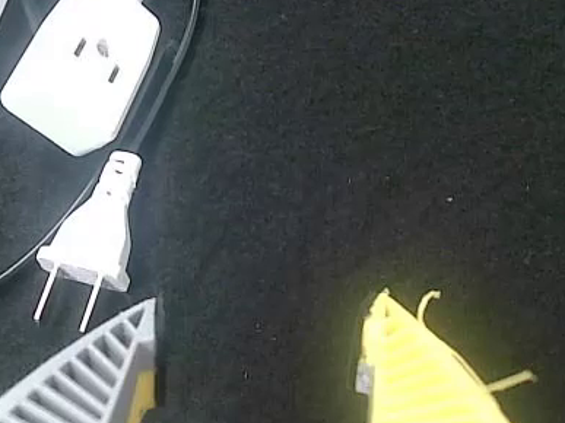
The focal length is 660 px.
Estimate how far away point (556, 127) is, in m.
0.207
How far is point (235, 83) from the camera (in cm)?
21.4
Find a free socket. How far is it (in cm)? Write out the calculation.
Location: (82, 61)
Edges: (38, 27), (138, 87)
Apparent size = sqrt((138 - 38)^2 + (87 - 27)^2) = 117 px
Real size: about 3.2 cm
Depth = focal length * real size / apparent size = 660 * 3.2 / 117 = 18.1 cm
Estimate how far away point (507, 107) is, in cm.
21.0
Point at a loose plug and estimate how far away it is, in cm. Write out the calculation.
Location: (88, 255)
Edges: (54, 237), (130, 244)
Apparent size = sqrt((130 - 54)^2 + (244 - 237)^2) = 76 px
Real size: about 2.0 cm
Depth = focal length * real size / apparent size = 660 * 2.0 / 76 = 17.4 cm
